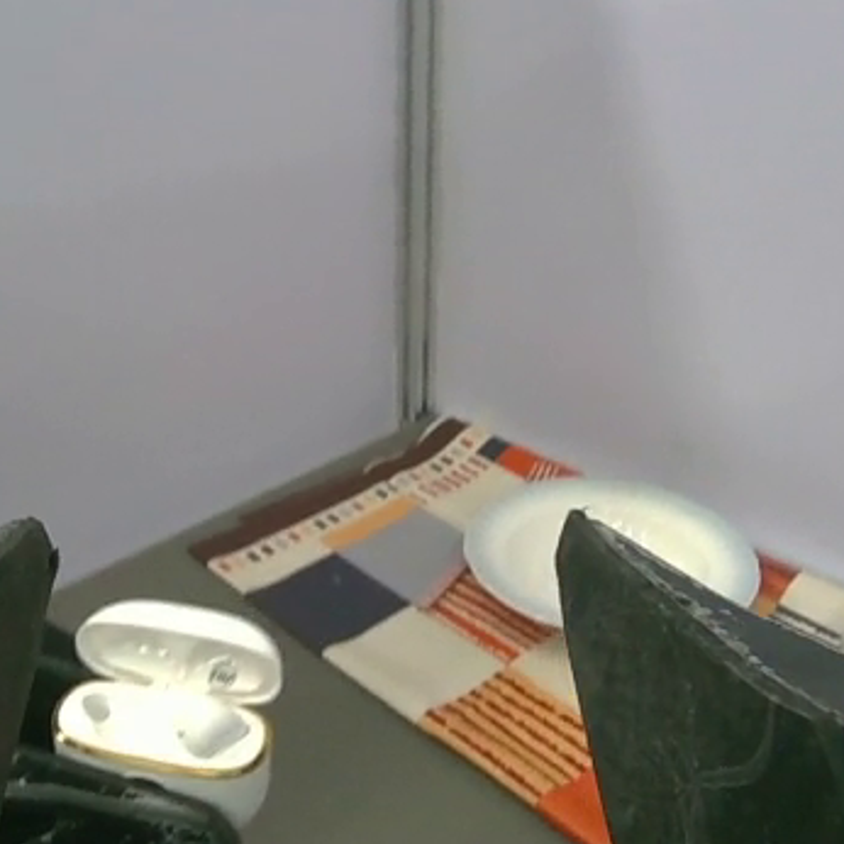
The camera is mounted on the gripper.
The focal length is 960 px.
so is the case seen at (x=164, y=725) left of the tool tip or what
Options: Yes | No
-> Yes
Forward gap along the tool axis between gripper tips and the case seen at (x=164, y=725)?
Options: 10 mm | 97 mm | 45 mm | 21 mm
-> 10 mm
